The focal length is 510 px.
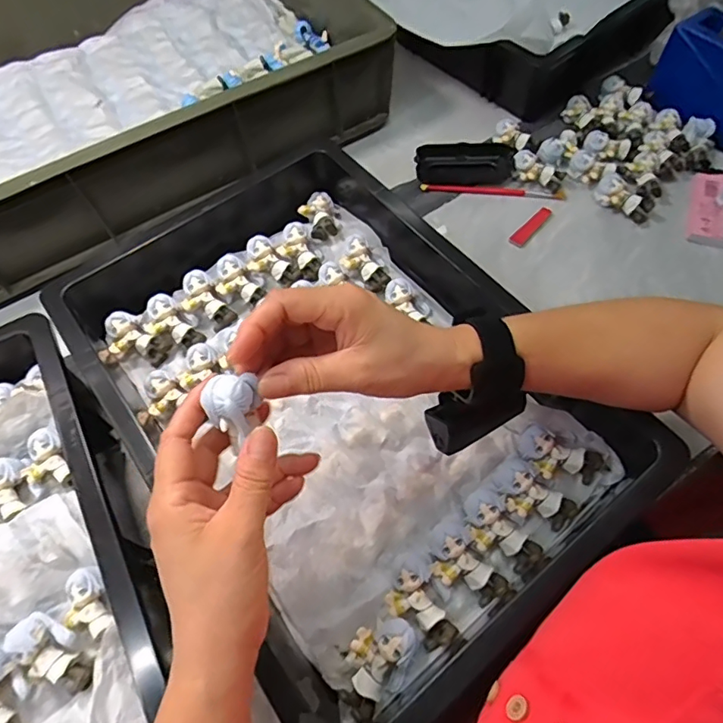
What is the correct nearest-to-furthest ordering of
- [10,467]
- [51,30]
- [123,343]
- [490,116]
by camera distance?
[10,467]
[123,343]
[490,116]
[51,30]

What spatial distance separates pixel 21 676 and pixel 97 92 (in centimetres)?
63.6

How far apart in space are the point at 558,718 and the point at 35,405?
42.6 centimetres

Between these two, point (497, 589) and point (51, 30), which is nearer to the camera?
point (497, 589)

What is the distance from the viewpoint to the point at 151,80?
659 millimetres

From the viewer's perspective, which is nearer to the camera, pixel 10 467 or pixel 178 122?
pixel 10 467

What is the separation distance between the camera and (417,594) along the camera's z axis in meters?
0.355

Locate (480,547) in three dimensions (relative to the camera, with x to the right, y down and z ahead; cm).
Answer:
(8.7, 13.5, 37.1)

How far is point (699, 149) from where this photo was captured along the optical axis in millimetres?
504

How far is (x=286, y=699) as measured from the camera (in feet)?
0.972

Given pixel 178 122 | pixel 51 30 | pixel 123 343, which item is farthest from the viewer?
pixel 51 30

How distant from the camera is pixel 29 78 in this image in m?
0.670

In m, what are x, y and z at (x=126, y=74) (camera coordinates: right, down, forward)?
(-0.303, -0.370, 0.667)

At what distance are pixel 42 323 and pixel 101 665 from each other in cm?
26.5

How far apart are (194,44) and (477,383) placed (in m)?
0.648

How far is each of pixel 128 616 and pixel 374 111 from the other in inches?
22.80

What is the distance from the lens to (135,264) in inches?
19.68

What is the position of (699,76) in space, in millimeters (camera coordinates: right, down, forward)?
(340, -286, 496)

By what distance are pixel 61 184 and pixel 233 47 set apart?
337 millimetres

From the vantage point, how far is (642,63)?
0.566m

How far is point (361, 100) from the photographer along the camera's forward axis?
0.622 metres

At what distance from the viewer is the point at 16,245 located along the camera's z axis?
53.3 centimetres

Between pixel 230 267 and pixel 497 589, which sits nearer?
pixel 497 589
